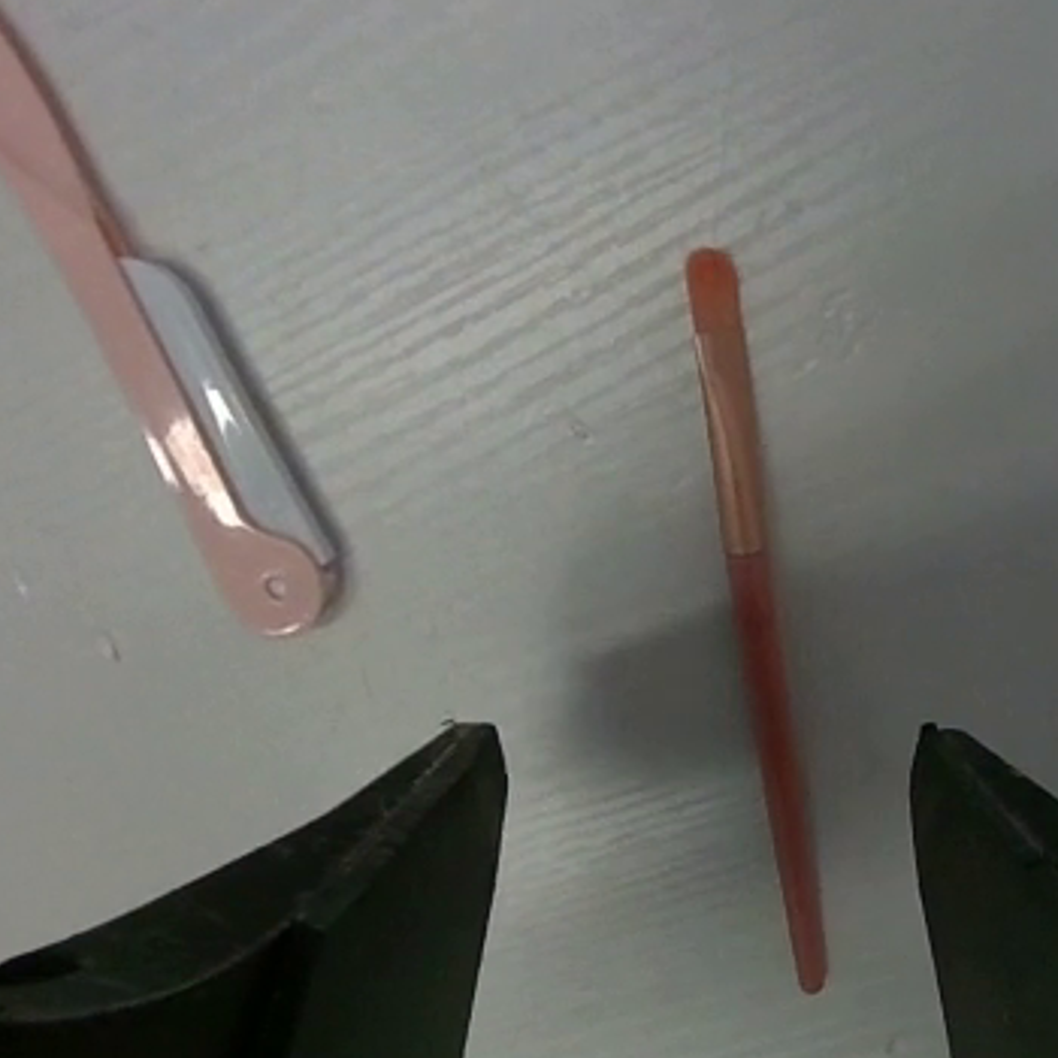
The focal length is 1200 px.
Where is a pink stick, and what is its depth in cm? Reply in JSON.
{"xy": [110, 321], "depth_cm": 16.3}
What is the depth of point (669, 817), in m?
0.170
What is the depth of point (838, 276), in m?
0.149
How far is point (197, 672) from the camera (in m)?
0.174
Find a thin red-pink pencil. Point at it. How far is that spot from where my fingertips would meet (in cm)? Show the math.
Where the fingertips would meet: pixel (703, 755), depth ~ 14.9 cm
Thin red-pink pencil: pixel (754, 609), depth ~ 16.0 cm
Forward = object depth - fingertip depth = 16.0 - 14.9 = 1.1 cm
Right of the fingertips ~ 0.7 cm
Down from the fingertips ~ -1.8 cm
Straight-line distance = sqrt(forward**2 + right**2 + down**2) = sqrt(1.1**2 + 0.7**2 + (-1.8)**2) = 2.2 cm
